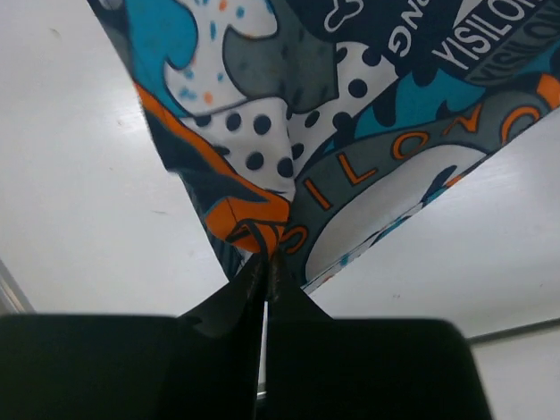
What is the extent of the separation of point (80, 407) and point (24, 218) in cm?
38.8

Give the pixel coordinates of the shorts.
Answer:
(354, 147)

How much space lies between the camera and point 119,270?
14.29 inches

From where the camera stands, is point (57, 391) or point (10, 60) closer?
point (57, 391)

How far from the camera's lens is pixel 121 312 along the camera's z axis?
38.3 centimetres

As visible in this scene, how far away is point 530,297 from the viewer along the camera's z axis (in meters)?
0.38

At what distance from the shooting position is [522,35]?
0.773 ft

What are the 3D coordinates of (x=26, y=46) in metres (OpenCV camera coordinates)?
(-0.205, -0.132, 0.283)

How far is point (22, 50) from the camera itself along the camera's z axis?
0.933 feet

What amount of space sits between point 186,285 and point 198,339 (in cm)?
34.7

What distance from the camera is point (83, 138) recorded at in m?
0.31

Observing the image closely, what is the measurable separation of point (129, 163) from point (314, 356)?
32.6cm

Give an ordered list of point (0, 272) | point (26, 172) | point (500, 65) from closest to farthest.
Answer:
1. point (500, 65)
2. point (26, 172)
3. point (0, 272)

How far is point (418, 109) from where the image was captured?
9.46 inches

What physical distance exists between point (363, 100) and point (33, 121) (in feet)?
0.92

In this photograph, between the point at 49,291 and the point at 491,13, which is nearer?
the point at 491,13

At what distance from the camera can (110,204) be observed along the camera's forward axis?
0.34 metres

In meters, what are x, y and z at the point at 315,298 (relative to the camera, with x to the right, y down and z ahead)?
(0.039, 0.096, 0.380)
